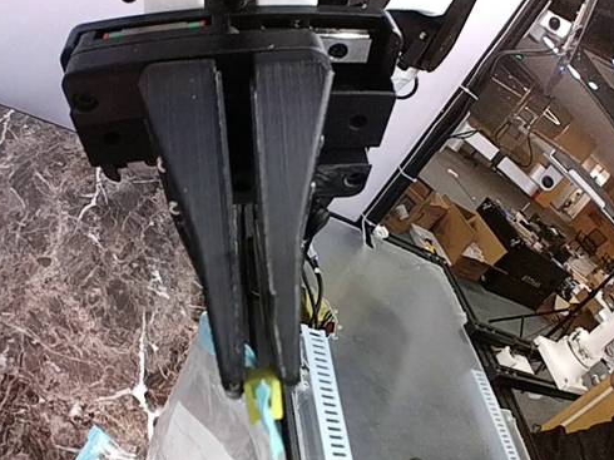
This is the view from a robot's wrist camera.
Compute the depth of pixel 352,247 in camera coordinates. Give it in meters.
0.810
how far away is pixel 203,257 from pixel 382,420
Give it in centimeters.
48.7
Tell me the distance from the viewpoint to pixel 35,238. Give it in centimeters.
41.4
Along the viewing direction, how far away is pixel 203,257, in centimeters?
8.9
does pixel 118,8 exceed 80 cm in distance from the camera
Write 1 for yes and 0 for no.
0
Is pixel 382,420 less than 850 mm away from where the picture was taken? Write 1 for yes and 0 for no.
1
